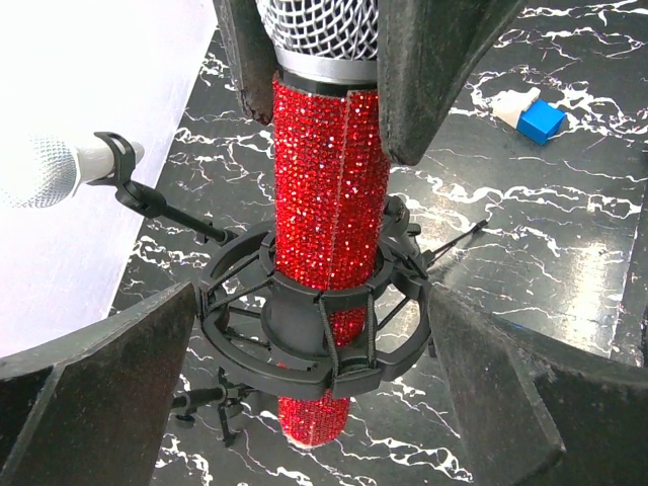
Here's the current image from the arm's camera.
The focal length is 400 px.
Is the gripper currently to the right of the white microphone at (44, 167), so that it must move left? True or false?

True

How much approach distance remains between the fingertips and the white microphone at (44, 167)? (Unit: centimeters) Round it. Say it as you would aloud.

Eight centimetres

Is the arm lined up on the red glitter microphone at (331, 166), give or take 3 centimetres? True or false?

False

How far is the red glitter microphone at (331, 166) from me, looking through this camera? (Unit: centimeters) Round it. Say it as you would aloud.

Eleven centimetres

